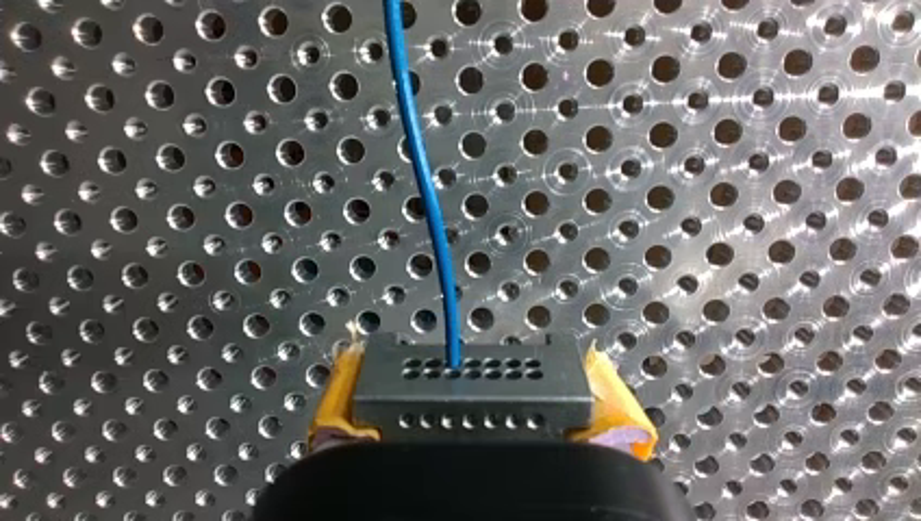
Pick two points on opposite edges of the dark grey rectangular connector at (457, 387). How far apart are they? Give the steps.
Physical span ≈ 4.0 cm
Edges: (357, 387), (587, 387)
Apparent span = 587 − 357 = 230 px
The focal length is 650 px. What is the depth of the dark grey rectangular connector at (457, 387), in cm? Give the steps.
Depth = focal length × physical span / apparent span = 650 × 4.0 / 230 = 11.3 cm
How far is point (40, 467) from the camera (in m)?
0.254
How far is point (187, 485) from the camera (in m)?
0.254
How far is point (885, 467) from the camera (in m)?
0.239
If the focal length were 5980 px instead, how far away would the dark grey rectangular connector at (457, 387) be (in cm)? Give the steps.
Depth = focal length × physical span / apparent span = 5980 × 4.0 / 230 = 104.0 cm
